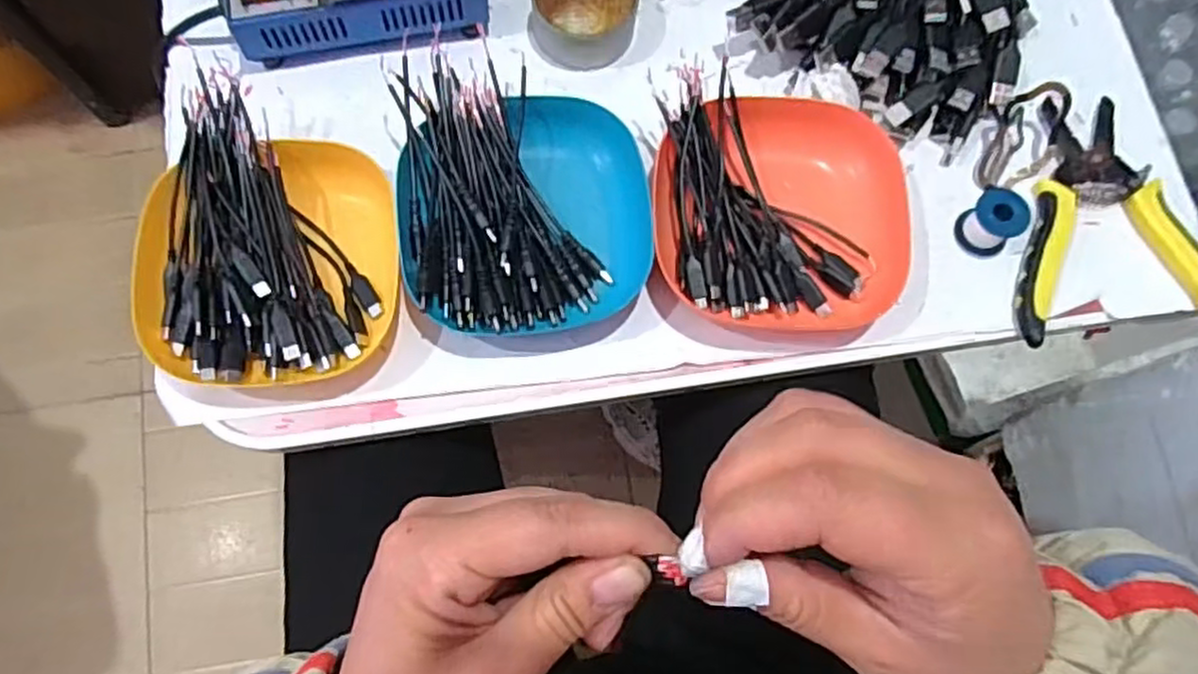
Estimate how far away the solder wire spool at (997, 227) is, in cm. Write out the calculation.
Opposite edges: (963, 251), (1020, 194)
Actual size ≈ 4.6 cm
Size in pixels = √((1020 - 963)² + (251 - 194)²) = 81 px
Focal length ≈ 730 px
Distance from the camera = focal length · actual size / size in pixels = 730 · 4.6 / 81 = 41.5 cm
